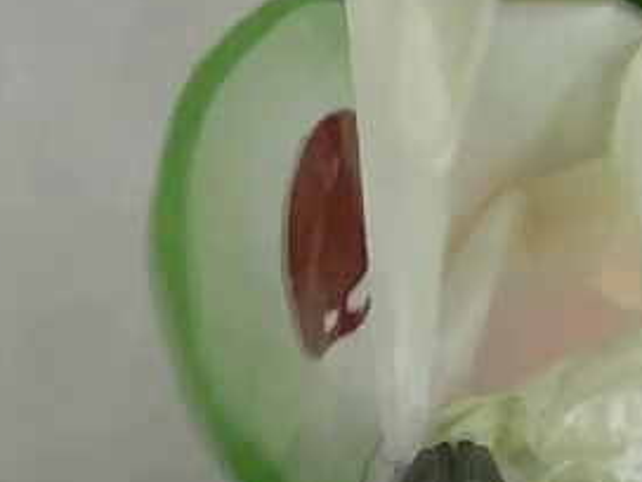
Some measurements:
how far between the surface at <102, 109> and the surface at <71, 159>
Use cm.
1.6 centimetres
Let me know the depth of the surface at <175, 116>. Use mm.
265 millimetres
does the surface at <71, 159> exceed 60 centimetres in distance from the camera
no
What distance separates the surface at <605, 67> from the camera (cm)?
21.5 centimetres
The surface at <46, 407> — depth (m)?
0.269 metres
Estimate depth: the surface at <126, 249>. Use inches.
10.5 inches
